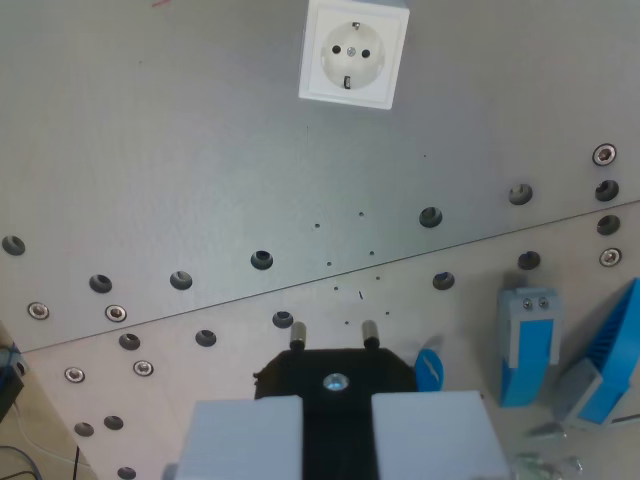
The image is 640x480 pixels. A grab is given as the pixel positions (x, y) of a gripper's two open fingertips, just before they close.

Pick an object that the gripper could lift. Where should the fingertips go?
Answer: [[477, 336], [566, 335]]

